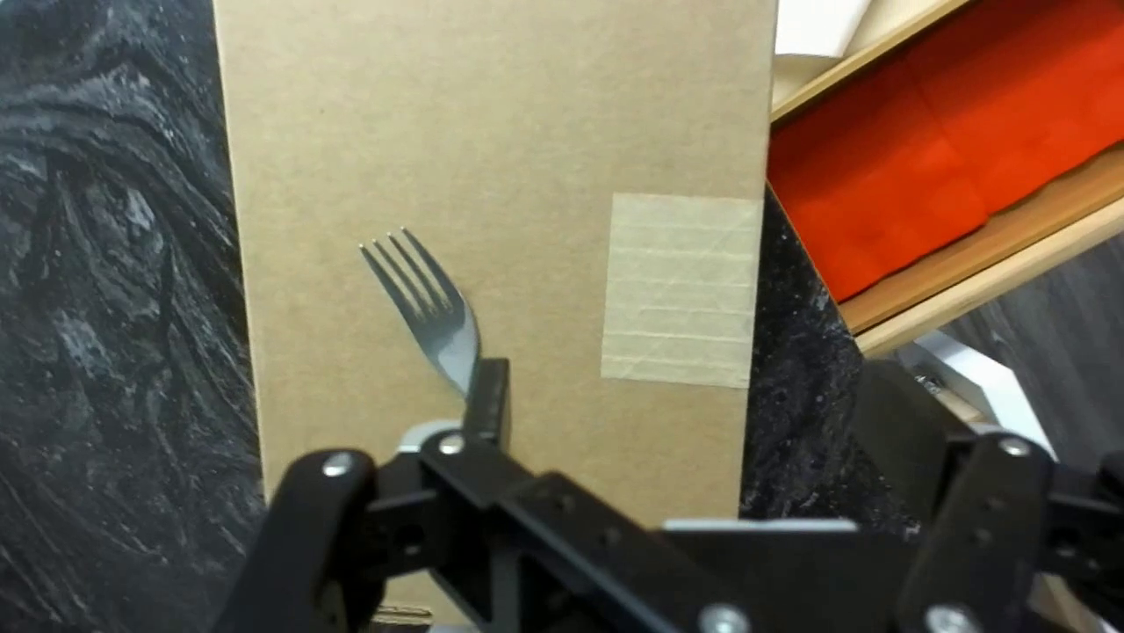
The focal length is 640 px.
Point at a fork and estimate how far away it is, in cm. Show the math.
Location: (449, 338)
Endpoints: (408, 325), (460, 292)
Span in pixels = sqrt((460 - 408)**2 + (325 - 292)**2) = 62 px
Physical span ~ 2.6 cm
Depth = focal length * physical span / span in pixels = 640 * 2.6 / 62 = 26.8 cm
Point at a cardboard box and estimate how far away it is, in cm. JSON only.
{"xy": [528, 133], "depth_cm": 24.5}
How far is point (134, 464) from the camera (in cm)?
39.0
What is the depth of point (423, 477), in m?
0.112
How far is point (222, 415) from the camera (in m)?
0.376
